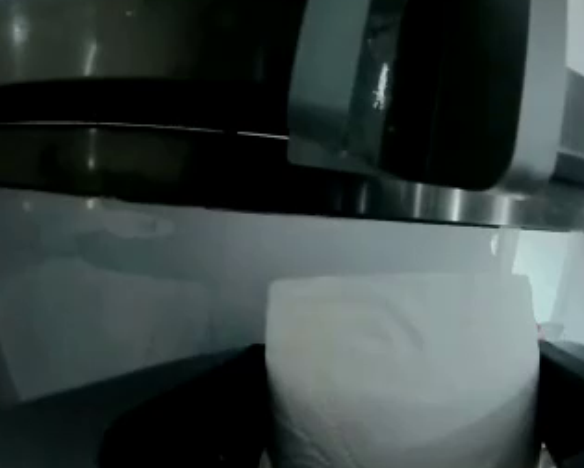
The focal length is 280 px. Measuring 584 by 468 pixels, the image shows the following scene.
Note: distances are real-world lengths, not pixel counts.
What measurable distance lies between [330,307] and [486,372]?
0.157ft

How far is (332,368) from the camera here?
74 millimetres

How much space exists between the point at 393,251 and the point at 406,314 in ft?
1.131

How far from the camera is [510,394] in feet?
0.183

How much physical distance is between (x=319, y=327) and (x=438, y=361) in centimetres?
3.4

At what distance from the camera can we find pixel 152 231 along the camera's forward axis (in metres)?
0.386

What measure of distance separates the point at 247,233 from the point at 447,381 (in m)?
0.339

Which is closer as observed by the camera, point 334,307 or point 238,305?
point 334,307

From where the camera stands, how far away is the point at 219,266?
0.398 metres

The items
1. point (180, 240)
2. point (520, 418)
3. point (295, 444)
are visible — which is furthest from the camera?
point (180, 240)

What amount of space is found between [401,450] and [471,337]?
0.121 feet

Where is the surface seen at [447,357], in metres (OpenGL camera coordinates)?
(0.039, -0.035, -0.065)

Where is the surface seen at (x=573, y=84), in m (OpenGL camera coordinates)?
(0.225, 0.128, -0.133)

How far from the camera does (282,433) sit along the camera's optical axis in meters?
0.078

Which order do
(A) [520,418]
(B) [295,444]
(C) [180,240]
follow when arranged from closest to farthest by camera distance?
1. (A) [520,418]
2. (B) [295,444]
3. (C) [180,240]

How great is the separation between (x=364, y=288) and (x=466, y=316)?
0.101ft

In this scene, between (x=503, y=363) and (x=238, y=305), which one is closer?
(x=503, y=363)

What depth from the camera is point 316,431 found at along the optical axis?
72 mm

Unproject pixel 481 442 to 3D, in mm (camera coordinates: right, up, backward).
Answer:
(45, -59, -55)

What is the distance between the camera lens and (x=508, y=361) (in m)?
0.059

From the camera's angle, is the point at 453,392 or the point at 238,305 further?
the point at 238,305

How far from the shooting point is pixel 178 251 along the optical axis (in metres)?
0.393

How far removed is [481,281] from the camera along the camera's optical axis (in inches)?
2.69
